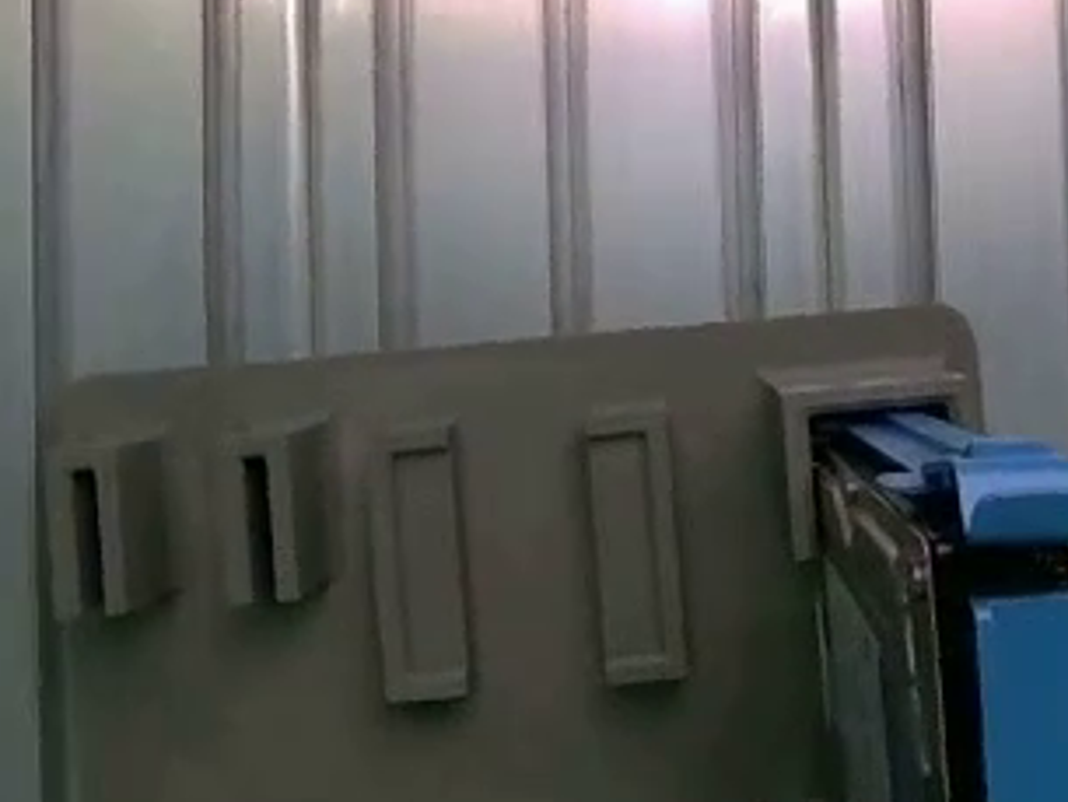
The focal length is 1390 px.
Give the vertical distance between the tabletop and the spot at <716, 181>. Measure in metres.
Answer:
It's 0.000 m up.
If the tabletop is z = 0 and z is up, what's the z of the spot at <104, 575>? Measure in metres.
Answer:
Its height is 0.028 m.
